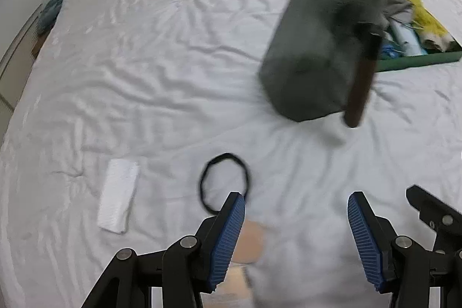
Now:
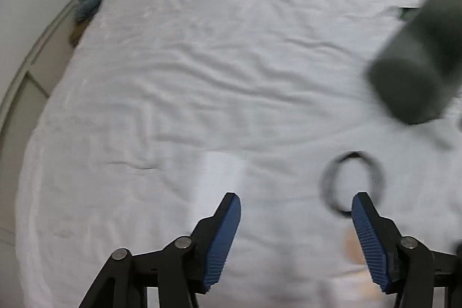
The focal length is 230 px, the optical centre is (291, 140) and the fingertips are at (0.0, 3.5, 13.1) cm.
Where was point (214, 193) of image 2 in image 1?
[115, 194]
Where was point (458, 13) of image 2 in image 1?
out of view
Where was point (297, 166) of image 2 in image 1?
[177, 169]
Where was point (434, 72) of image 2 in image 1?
[314, 63]
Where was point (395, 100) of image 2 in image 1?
[282, 98]
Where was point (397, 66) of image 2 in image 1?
[275, 62]
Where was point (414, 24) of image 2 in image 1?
[288, 15]
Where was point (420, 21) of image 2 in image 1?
[291, 10]
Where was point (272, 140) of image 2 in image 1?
[161, 146]
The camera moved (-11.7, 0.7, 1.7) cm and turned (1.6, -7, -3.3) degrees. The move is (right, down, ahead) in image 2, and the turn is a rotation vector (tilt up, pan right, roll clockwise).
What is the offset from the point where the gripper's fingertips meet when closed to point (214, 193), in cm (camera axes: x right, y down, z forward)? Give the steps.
Match in image 1: (115, 194)
Lens distortion: too large to triangulate
Estimated depth: about 23.1 cm
Right of the camera: about -8.3 cm
Down from the camera: about 5.6 cm
Offset = (right, down, depth) - fingertips = (-8.3, 5.6, 23.1) - (0.0, 3.5, 13.1) = (-8.3, 2.1, 10.0) cm
Between the fingers? no
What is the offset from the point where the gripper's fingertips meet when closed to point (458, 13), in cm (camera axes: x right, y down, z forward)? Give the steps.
Match in image 1: out of view, so can't triangulate
Estimated depth: about 16.3 cm
Right of the camera: about 17.2 cm
Down from the camera: about -13.0 cm
Offset = (right, down, depth) - fingertips = (17.2, -13.0, 16.3) - (0.0, 3.5, 13.1) = (17.2, -16.5, 3.2) cm
Between the fingers? no
